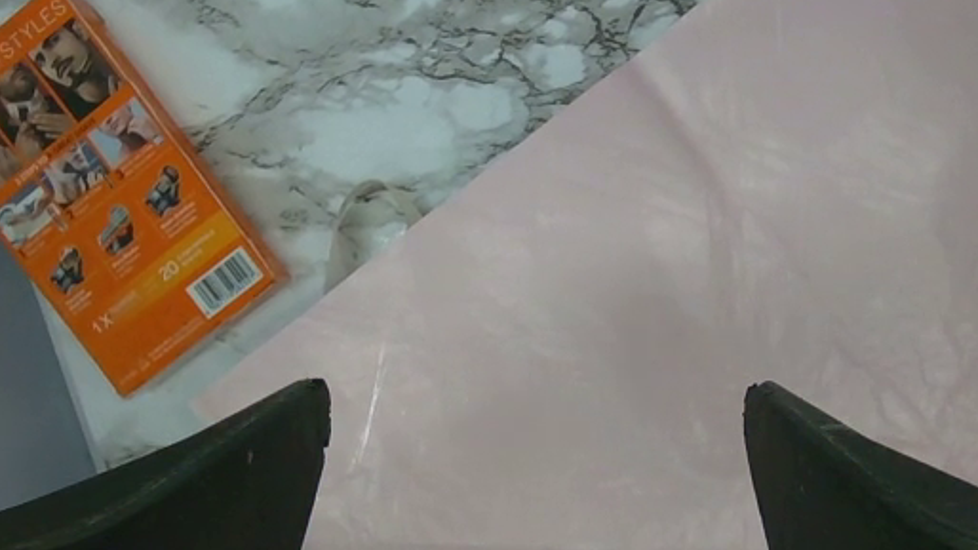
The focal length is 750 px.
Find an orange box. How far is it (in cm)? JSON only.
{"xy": [71, 157], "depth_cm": 35.2}
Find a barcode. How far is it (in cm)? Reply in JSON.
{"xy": [236, 275], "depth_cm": 35.5}
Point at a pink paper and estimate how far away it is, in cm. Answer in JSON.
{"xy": [874, 189], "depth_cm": 36.5}
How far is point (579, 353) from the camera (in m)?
0.372
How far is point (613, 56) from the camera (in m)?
0.366
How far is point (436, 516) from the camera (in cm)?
36.3
